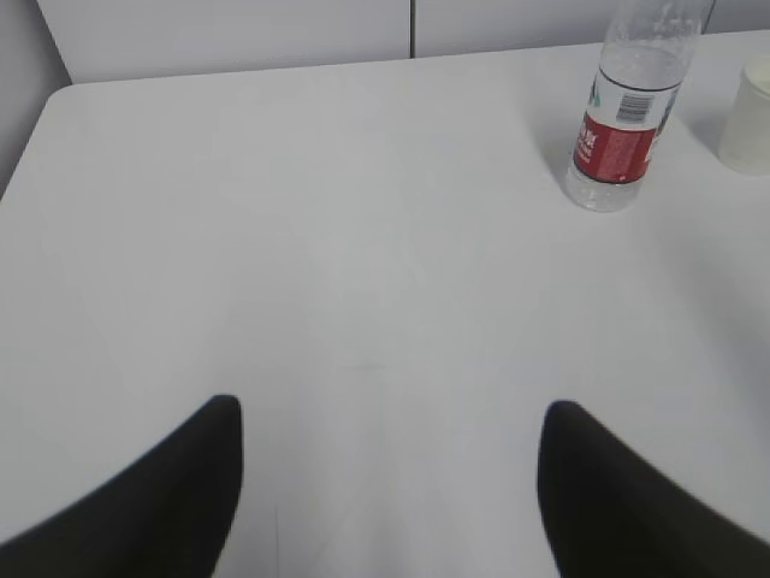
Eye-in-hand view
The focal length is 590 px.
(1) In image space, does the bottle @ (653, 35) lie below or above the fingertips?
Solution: above
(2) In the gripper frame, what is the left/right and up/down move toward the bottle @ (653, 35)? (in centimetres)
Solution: 17.5 centimetres to the right, 7.5 centimetres up
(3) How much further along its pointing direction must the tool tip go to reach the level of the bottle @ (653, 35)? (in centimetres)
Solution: 32.7 centimetres
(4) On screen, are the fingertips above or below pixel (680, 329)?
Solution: below
